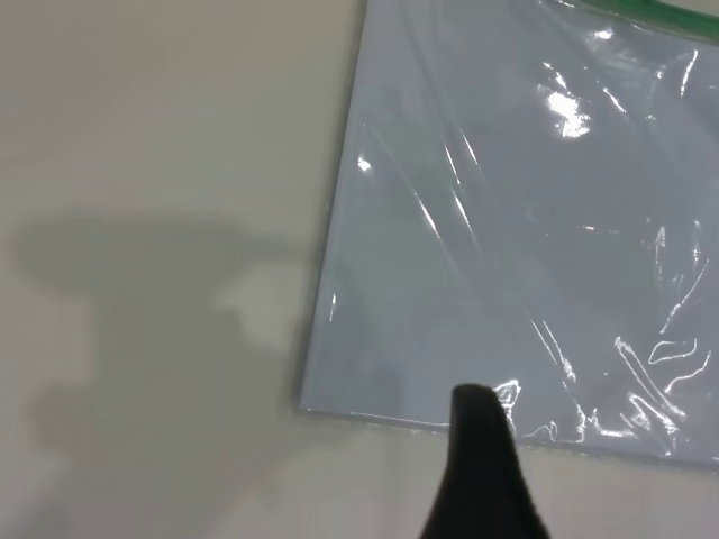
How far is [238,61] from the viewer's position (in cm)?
31.6

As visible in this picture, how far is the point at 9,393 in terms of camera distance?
0.287m

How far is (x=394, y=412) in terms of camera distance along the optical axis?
12.83 inches

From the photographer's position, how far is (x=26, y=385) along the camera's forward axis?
0.289 metres

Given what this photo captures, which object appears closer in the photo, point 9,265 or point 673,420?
point 9,265

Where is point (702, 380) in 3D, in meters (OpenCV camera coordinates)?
(0.173, 0.053, 0.359)

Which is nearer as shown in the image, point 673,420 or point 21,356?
point 21,356

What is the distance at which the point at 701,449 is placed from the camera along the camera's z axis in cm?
35.8

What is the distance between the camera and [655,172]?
362 mm

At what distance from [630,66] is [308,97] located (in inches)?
6.72

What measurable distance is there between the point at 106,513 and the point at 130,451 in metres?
0.027

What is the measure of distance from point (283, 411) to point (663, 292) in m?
0.204

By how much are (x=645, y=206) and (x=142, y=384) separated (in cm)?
26.2

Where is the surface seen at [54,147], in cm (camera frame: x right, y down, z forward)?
(-13.3, -5.5, 29.5)

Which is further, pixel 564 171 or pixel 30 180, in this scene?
pixel 564 171

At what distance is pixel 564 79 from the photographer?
0.351 meters

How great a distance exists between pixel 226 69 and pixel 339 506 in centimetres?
20.8

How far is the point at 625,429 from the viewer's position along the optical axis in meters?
0.351

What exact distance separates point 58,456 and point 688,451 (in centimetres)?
30.2

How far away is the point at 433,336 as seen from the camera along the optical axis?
329mm

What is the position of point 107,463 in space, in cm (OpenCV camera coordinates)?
(-11.1, 7.9, 29.5)
